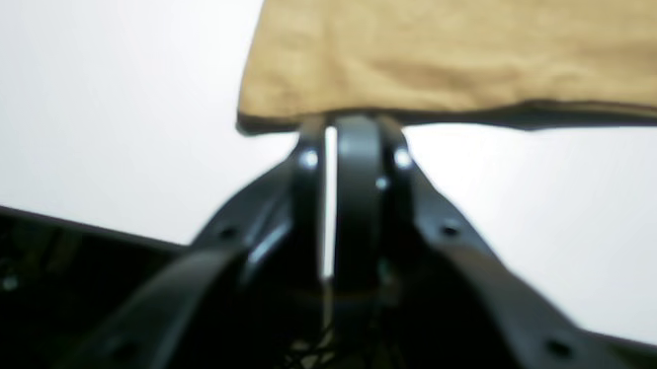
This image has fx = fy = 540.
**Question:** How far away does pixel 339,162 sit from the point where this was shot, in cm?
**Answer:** Approx. 10.8 cm.

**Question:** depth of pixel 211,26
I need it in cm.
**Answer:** Approx. 22.2 cm.

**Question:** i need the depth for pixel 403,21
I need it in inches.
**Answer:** Approx. 8.4 in.

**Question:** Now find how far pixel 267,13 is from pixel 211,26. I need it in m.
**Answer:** Approx. 0.024 m.

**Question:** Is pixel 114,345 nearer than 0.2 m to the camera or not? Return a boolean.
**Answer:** True

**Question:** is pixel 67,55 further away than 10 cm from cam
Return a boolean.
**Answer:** True

